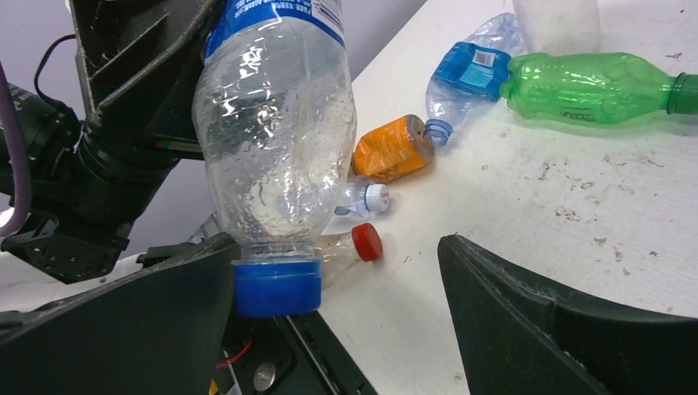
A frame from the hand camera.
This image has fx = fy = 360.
> If the robot visits the green bottle at pixel (597, 88) first and then the cap at pixel (365, 234), which way does it travel between them, left or right?
left
> After turning the image a quarter turn clockwise, would the green bottle at pixel (597, 88) sit below or above the cap at pixel (365, 234)?
below
